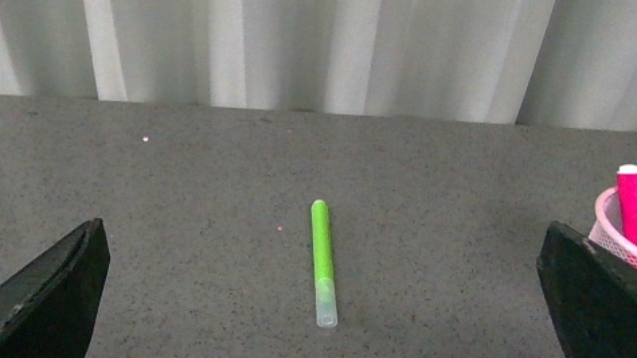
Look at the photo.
Horizontally, the pink pen is offset from the gripper to the right.
The arm brings its fingertips to the green marker by translating the gripper thirty-six millimetres right, two hundred forty-nine millimetres down and two hundred seventy millimetres forward.
Looking down the gripper's axis, the fingertips are behind the pink pen by two hundred forty-five millimetres.
